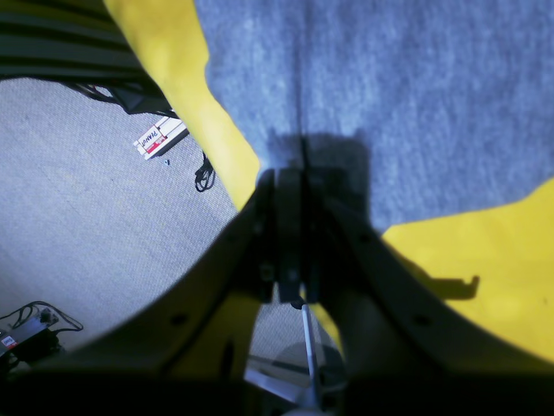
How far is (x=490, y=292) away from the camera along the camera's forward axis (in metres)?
0.163

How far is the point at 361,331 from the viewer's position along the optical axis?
72 millimetres

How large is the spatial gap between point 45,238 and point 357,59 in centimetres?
138.6

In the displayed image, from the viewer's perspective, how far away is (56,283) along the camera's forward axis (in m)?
1.263

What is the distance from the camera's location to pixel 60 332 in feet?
4.249

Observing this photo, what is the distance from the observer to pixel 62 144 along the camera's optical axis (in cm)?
103.4

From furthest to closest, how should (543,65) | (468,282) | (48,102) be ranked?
(48,102) > (468,282) > (543,65)

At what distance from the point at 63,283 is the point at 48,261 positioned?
0.103 m

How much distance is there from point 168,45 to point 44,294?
4.896 ft

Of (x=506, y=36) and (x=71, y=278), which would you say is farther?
(x=71, y=278)

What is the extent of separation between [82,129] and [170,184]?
1.006 ft

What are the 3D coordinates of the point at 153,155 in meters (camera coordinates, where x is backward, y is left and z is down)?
(-0.998, 0.376, -0.163)

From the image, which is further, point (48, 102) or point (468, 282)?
point (48, 102)

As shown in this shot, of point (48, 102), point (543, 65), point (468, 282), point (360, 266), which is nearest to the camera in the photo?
point (360, 266)

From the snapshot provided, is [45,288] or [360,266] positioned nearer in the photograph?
[360,266]

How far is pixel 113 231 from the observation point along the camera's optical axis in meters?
1.133

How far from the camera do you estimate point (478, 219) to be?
0.490ft

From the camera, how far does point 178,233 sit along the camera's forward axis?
109.7 centimetres

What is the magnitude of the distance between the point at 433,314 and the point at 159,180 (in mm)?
1058

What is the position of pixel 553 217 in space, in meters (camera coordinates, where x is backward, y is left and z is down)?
(-0.143, -0.133, 0.005)

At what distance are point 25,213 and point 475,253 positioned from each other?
4.608ft

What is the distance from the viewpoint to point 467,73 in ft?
0.401

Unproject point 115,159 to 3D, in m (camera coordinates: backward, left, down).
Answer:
(-1.026, 0.506, -0.153)
